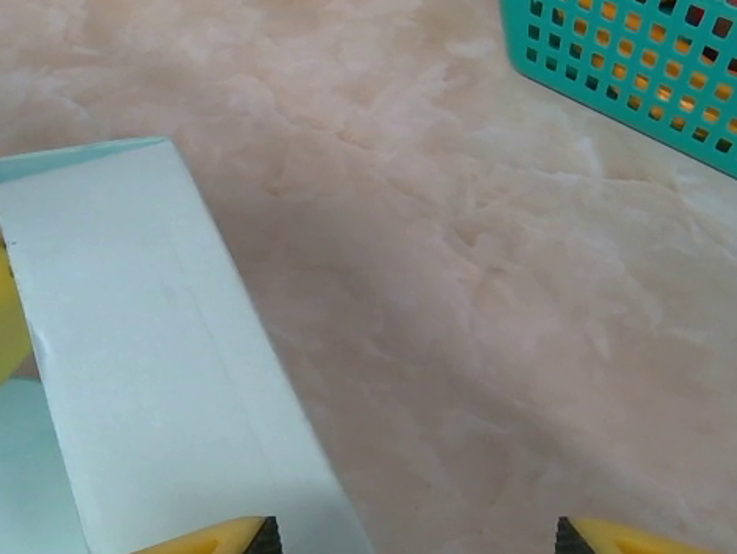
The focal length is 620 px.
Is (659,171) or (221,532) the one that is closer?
(221,532)

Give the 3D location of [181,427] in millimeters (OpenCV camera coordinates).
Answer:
(-32, 26, 108)

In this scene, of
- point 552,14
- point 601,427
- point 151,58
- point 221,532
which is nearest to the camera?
point 221,532

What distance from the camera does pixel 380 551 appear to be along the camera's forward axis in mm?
189

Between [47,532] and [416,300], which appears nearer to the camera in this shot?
[47,532]

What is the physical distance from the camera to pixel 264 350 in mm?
117

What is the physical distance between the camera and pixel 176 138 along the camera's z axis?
0.961ft

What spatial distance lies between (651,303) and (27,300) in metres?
0.209

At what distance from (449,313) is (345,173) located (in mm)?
83

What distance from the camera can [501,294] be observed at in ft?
0.787

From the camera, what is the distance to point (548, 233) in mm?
256

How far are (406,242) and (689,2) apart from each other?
0.439 feet

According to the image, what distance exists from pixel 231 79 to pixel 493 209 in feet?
0.484

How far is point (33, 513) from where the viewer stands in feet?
0.626

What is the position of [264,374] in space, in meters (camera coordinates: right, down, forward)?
(-0.019, 0.018, 0.114)

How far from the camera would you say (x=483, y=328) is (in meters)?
0.231

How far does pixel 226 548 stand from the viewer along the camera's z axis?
0.257ft
